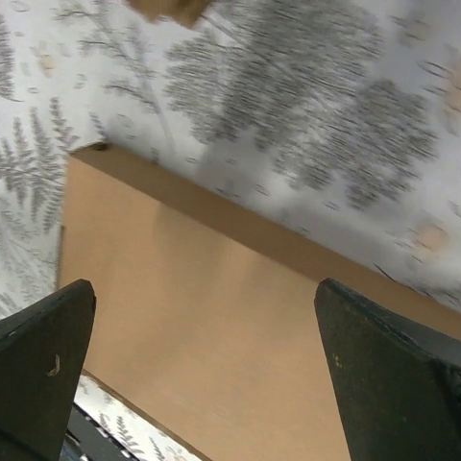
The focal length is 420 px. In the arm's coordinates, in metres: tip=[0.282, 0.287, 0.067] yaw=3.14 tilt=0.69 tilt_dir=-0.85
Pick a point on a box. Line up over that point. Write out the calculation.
Box: at (204, 276)
Going straight down, the gripper lands at: (238, 256)
Error right in the picture ≈ -0.016 m
Error up in the picture ≈ -0.013 m
Picture right, in the arm's axes = (cos(yaw), sin(yaw)) = (cos(3.14), sin(3.14)) = (-1.000, 0.002)
Picture up, in the arm's axes = (-sin(yaw), cos(yaw)) = (-0.002, -1.000)
Move = error right × picture right + error up × picture up = -0.016 × (-1.000, 0.002) + (-0.013) × (-0.002, -1.000) = (0.016, 0.013) m
New position = tip + move = (0.282, 0.287) + (0.016, 0.013) = (0.298, 0.300) m
Length of the move = √(0.016² + 0.013²) = 0.021 m
Already lined up (within 0.02 m)? 0.021 ≥ 0.02, so no
